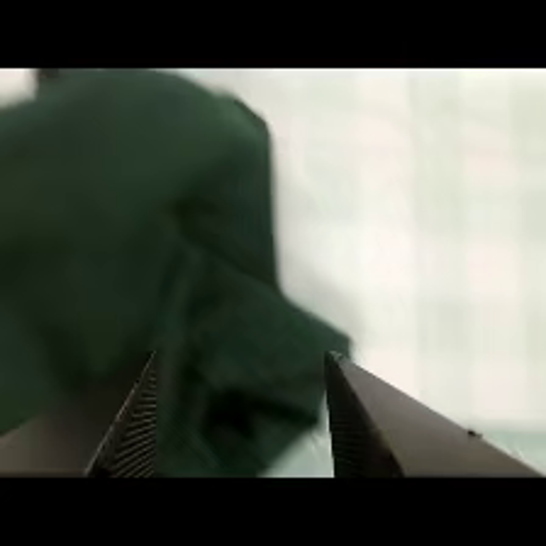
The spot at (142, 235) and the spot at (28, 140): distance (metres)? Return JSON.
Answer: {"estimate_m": 0.08}
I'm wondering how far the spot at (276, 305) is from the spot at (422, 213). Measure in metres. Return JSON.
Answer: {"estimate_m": 0.13}
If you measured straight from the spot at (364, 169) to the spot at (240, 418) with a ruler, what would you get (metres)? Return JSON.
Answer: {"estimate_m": 0.19}
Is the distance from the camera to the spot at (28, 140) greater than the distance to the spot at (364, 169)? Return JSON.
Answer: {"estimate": false}
